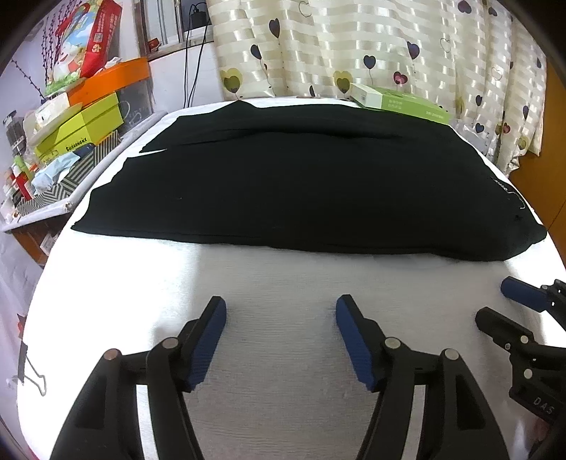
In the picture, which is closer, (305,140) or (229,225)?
(229,225)

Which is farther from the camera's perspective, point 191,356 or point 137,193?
point 137,193

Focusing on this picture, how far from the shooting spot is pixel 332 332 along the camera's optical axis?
110 millimetres

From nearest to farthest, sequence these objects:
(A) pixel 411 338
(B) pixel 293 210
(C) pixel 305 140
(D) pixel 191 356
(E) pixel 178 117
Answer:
1. (D) pixel 191 356
2. (A) pixel 411 338
3. (B) pixel 293 210
4. (C) pixel 305 140
5. (E) pixel 178 117

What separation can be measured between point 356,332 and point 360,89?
50.2 centimetres

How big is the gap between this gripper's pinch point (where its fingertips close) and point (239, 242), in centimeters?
4.8

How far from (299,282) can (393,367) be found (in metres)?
0.079

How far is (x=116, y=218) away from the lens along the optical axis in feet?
0.555

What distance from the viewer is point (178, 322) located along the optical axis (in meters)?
0.114

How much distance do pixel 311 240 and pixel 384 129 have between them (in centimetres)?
23.0

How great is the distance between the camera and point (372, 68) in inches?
16.65

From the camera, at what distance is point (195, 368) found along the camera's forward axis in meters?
0.067

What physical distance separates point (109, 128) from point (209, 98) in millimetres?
323

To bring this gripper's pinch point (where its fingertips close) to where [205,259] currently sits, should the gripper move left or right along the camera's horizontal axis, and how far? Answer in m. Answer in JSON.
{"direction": "left", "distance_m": 0.051}

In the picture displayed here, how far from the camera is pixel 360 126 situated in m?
0.254

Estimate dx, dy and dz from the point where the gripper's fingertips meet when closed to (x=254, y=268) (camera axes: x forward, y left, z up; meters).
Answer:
(0.007, 0.016, 0.019)

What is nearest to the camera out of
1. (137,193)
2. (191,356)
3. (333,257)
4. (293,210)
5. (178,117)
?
(191,356)

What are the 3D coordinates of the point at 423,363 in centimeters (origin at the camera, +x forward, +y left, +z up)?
(6.1, -5.6, -4.6)

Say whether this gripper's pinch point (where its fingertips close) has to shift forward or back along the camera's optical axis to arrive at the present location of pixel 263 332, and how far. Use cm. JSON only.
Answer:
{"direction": "back", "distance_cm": 1.9}

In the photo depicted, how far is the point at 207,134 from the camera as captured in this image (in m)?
0.264

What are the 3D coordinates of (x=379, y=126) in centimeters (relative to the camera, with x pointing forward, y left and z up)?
(26.0, -14.5, 17.0)

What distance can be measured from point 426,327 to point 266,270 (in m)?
0.110

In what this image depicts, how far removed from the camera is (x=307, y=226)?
0.497ft

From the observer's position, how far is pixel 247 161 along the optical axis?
21.1 cm

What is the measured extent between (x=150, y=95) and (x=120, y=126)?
0.203 m

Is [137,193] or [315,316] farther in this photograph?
[137,193]

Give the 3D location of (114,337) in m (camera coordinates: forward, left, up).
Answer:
(0.103, 0.109, -0.062)
